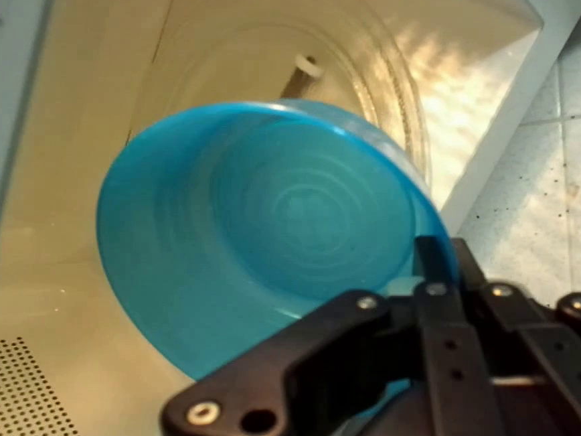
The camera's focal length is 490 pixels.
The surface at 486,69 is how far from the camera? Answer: Approx. 21.3 cm
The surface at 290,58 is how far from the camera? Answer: Approx. 29.3 cm
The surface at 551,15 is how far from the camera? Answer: Approx. 19.6 cm
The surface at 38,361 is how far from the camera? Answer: Approx. 37.2 cm
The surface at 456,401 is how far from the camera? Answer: Approx. 7.7 cm
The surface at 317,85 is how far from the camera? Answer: Approx. 28.2 cm
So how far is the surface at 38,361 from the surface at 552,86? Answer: Approx. 37.9 cm
